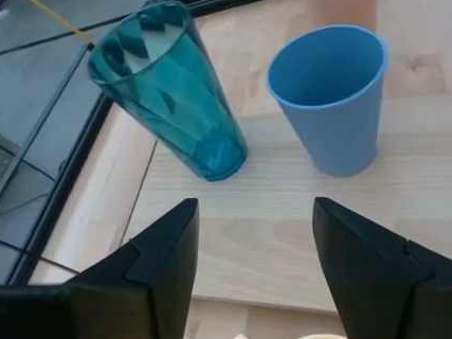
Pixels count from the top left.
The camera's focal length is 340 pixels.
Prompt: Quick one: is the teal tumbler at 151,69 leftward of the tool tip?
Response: yep

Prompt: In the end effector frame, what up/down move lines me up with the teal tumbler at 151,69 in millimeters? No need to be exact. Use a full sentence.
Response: From the hand camera's perspective, the teal tumbler at 151,69 is offset from the gripper centerline by 32 millimeters up.

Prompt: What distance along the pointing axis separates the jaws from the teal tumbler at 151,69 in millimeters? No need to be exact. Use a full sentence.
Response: Along the tool axis, the teal tumbler at 151,69 sits beyond the tool tip by 136 millimeters.

